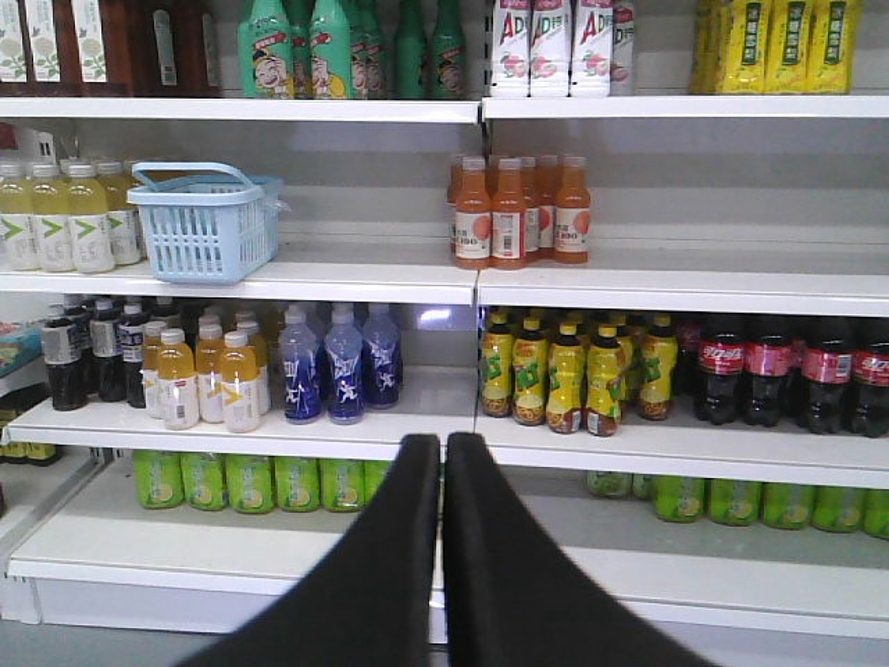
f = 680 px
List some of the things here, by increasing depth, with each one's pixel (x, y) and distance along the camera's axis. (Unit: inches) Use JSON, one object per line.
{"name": "orange juice bottle", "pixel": [509, 204], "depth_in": 40.5}
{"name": "orange juice bottle", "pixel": [472, 216], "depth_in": 41.1}
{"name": "green glass bottle", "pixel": [410, 42], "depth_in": 41.8}
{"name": "yellow package", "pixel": [835, 22], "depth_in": 42.0}
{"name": "green glass bottle", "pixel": [449, 49], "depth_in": 42.0}
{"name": "yellow package", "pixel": [791, 24], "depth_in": 42.2}
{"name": "yellow package", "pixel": [742, 68], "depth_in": 42.8}
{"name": "blue bottle", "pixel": [299, 348], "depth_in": 43.6}
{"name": "light blue plastic basket", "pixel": [218, 224], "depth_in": 43.6}
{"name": "blue bottle", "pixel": [343, 342], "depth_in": 43.8}
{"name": "blue bottle", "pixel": [381, 361], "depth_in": 45.4}
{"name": "dark cola bottle", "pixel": [828, 355], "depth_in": 48.3}
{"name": "green can", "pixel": [342, 487], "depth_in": 49.3}
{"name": "green can", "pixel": [297, 487], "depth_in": 49.4}
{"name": "green can", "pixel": [250, 485], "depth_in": 49.4}
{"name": "green can", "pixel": [203, 474], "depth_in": 49.7}
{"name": "dark cola bottle", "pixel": [723, 342], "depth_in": 49.8}
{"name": "orange juice bottle", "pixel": [572, 200], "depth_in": 49.9}
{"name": "green can", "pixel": [785, 506], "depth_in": 55.0}

